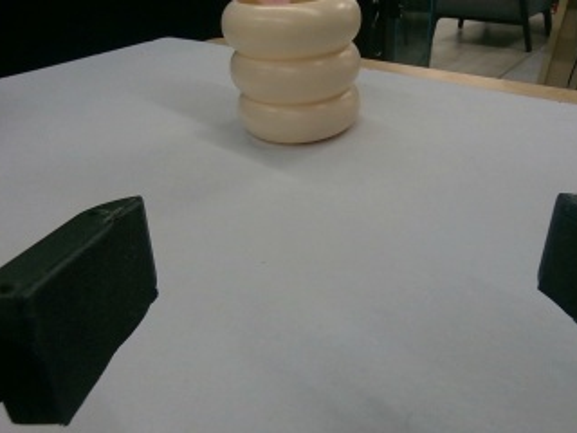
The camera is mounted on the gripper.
1. depth from camera for the holder at (296, 71)
Reply in plain English.
In camera coordinates, the holder at (296, 71) has a depth of 27.5 cm.
2. What is the distance between the camera and pixel (532, 390)? Reply in plain English.
In this image, the depth of pixel (532, 390) is roughly 13.4 cm.
3. Say the depth of pixel (134, 22). Reply in plain English.
The range from the camera to pixel (134, 22) is 79.7 cm.
4. Pixel (119, 76) and pixel (496, 55): which is further from the camera? Reply in plain English.
Between pixel (119, 76) and pixel (496, 55), the object deeper in the scene is pixel (496, 55).
5. Pixel (127, 101) vs pixel (92, 293): how much deeper into the scene is the first? Reply in plain English.
Seen from the camera, pixel (127, 101) lies further off than pixel (92, 293) by about 35.7 cm.
